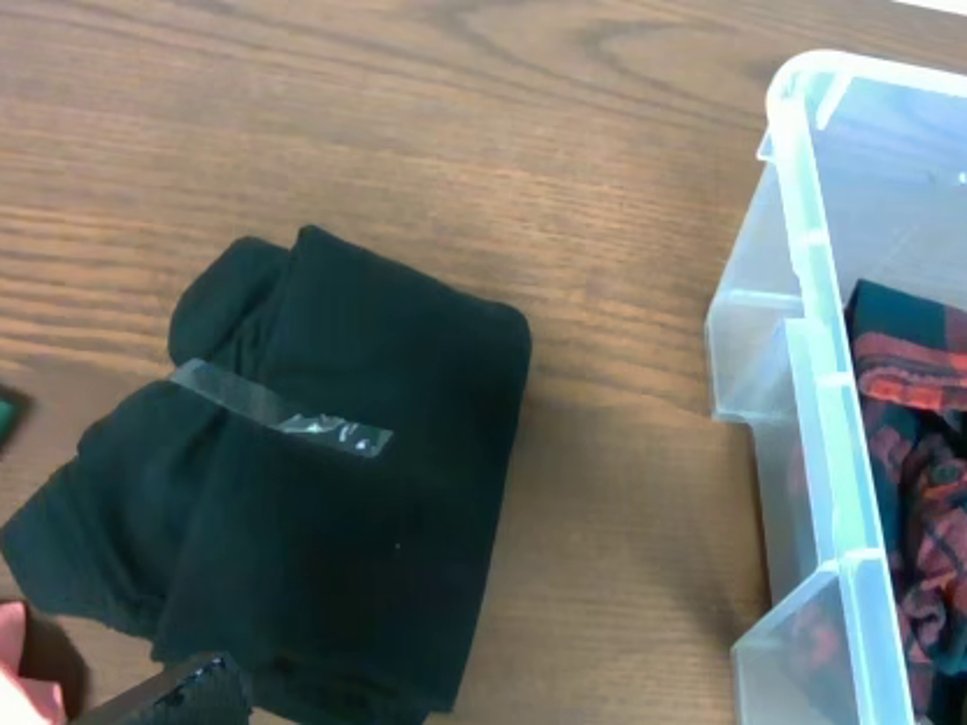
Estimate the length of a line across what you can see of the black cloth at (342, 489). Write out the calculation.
Physical size: about 13.6 cm
Endpoints: (125, 401), (489, 549)
Size in the image = sqrt((489 - 125)^2 + (549 - 401)^2) = 393 px
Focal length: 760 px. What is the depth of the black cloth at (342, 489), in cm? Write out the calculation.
Distance from the camera = focal length * physical size / size in the image = 760 * 13.6 / 393 = 26.3 cm
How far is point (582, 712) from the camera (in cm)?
29.0
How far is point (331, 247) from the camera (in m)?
0.295
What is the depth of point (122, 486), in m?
0.243
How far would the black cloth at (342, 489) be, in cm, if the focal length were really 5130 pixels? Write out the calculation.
Distance from the camera = focal length * physical size / size in the image = 5130 * 13.6 / 393 = 177.5 cm
